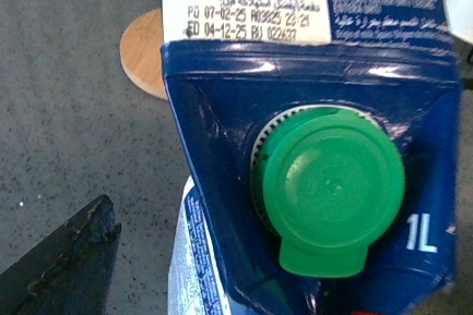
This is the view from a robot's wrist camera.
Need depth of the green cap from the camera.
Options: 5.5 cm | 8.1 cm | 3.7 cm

8.1 cm

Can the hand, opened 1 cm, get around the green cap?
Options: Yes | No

No

